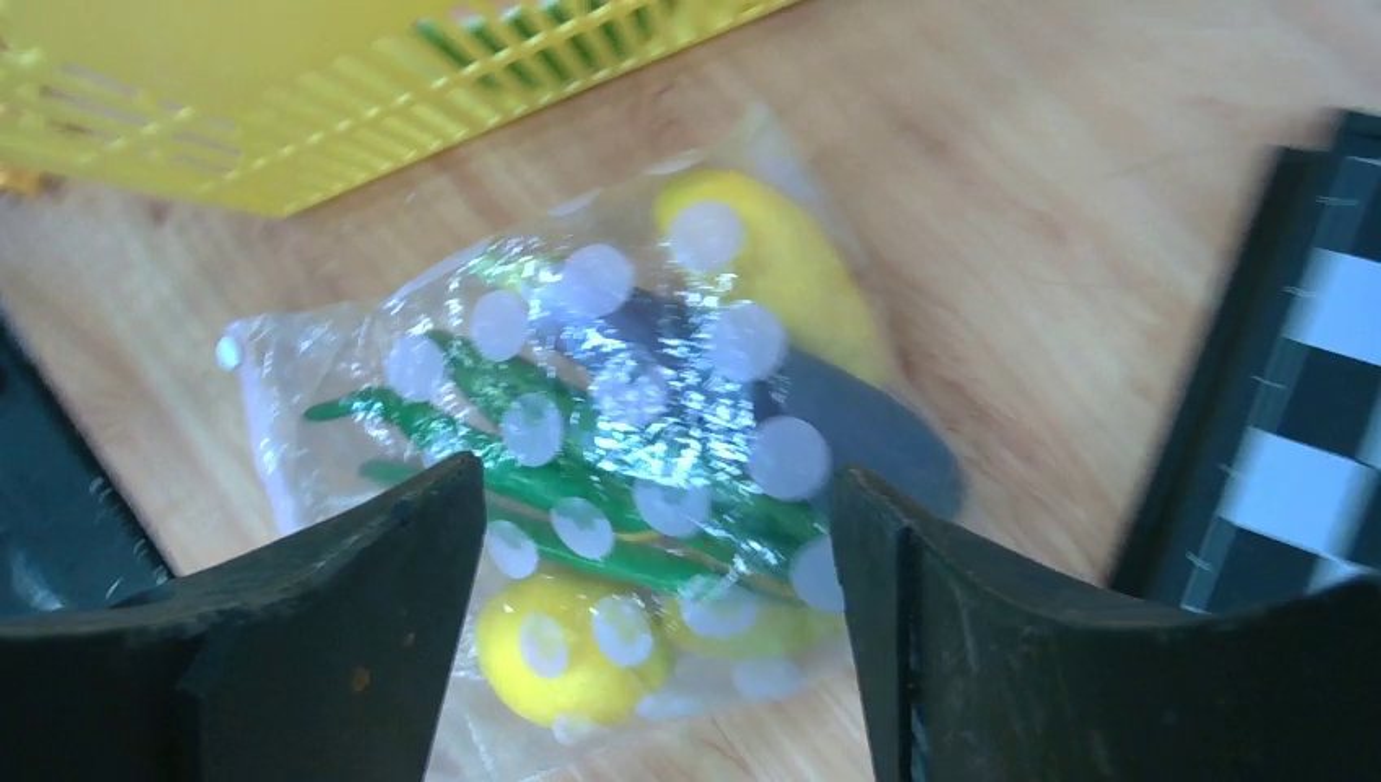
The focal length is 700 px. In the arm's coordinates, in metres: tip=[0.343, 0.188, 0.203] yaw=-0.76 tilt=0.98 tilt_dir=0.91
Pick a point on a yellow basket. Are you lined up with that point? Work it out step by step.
Yellow basket: pixel (241, 105)
Going straight down, the gripper lands at: (703, 466)
Offset right in the picture: about -0.185 m
Offset up in the picture: about 0.143 m
Picture right, in the arm's axes = (cos(yaw), sin(yaw)) = (cos(-0.76), sin(-0.76)) = (0.725, -0.689)
Picture up, in the arm's axes = (-sin(yaw), cos(yaw)) = (0.689, 0.725)
Move = offset right * picture right + offset up * picture up = -0.185 * (0.725, -0.689) + 0.143 * (0.689, 0.725) = (-0.036, 0.231) m
Goal = tip + move = (0.343, 0.188) + (-0.036, 0.231) = (0.307, 0.419) m
Length of the move = sqrt((-0.036)^2 + 0.231^2) = 0.234 m
Lined up (within 0.02 m)? 0.234 >= 0.02, so no
